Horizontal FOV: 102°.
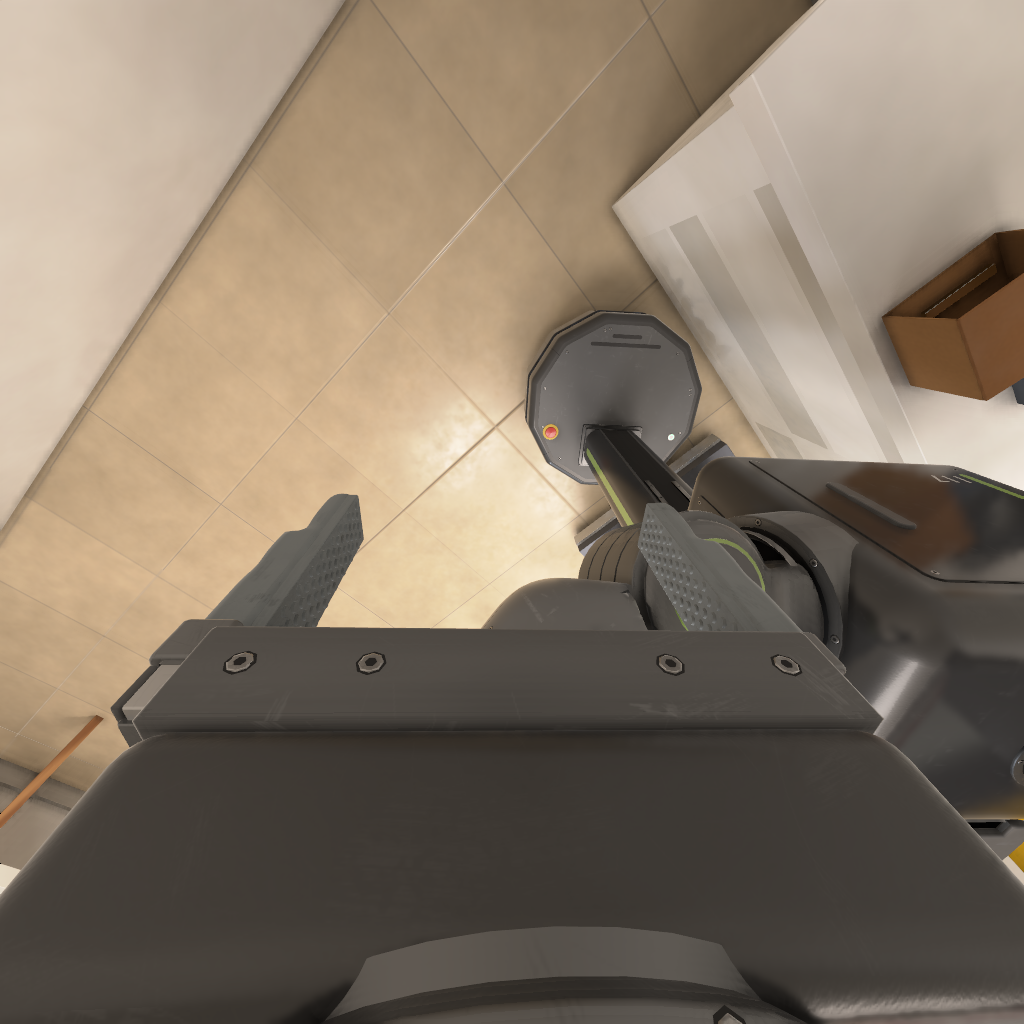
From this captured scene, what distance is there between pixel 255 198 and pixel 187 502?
1.096 meters

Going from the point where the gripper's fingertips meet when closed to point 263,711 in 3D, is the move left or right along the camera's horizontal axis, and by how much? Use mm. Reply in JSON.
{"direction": "left", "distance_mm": 33}

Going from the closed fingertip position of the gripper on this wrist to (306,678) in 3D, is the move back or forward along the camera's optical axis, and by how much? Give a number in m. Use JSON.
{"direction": "back", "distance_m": 0.099}

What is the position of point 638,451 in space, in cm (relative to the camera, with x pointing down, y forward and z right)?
(-15.6, 106.2, 32.6)

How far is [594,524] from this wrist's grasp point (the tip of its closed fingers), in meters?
1.504

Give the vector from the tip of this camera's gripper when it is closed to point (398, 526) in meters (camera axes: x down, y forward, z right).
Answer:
(0.056, 1.515, -0.460)

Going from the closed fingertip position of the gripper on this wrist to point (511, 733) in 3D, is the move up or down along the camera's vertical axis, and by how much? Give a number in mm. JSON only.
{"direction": "down", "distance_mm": 28}

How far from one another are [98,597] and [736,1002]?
8.395ft

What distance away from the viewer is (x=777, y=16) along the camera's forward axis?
104.0cm

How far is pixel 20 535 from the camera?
164.9cm

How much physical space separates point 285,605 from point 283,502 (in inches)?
68.23

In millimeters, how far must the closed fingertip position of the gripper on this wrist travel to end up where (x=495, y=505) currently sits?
1486

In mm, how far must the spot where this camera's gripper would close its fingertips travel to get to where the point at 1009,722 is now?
311

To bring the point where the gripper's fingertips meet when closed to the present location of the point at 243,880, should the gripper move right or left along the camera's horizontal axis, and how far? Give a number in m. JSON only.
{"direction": "left", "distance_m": 0.024}

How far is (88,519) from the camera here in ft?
5.331

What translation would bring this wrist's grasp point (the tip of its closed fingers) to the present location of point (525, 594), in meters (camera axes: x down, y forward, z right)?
(0.046, 0.082, 0.011)

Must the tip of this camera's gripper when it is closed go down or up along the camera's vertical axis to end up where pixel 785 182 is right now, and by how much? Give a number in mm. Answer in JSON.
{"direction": "up", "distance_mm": 399}

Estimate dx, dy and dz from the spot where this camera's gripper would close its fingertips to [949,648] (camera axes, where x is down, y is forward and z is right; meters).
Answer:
(0.065, 0.044, 0.224)

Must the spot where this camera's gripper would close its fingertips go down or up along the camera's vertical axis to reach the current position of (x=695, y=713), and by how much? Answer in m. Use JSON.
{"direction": "down", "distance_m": 0.027}

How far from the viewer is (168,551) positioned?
170.2 cm
